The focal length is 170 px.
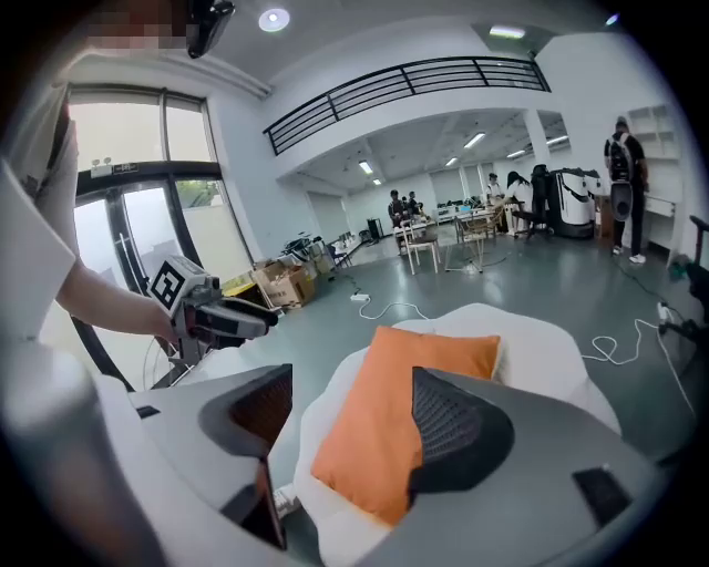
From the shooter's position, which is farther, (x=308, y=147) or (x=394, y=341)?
(x=308, y=147)

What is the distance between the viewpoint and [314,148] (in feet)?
8.67

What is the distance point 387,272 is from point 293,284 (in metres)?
1.40

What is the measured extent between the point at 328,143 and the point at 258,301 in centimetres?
306.4

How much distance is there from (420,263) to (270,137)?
4.15 meters

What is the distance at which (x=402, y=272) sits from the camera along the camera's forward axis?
2.33 m

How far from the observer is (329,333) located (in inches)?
60.69

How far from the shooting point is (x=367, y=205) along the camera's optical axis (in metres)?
5.75

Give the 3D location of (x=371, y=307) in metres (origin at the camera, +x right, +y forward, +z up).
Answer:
(0.217, 1.734, -0.220)

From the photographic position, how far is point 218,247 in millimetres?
2229

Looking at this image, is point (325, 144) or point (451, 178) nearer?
point (325, 144)

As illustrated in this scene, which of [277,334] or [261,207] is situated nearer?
[277,334]

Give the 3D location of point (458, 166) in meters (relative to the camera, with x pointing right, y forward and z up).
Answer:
(4.003, 4.845, 4.482)

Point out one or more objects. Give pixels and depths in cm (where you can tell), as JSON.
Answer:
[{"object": "seat", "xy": [544, 342]}, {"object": "pillow", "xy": [403, 404], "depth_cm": 33.9}]

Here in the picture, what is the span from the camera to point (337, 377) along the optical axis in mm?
581

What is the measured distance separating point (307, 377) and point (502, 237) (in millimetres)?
3592

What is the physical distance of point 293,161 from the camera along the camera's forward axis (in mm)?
2833

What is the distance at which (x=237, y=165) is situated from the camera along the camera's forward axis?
7.154 ft
